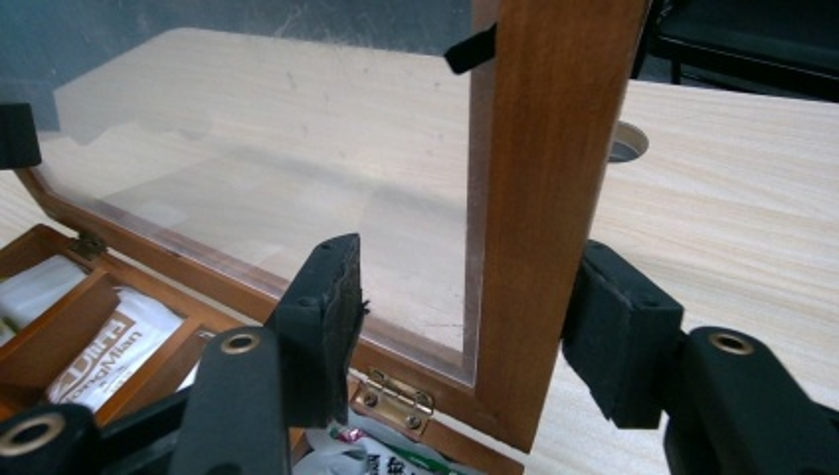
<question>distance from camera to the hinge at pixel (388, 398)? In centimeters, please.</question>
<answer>13.3</answer>
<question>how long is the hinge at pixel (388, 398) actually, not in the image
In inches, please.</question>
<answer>0.9</answer>
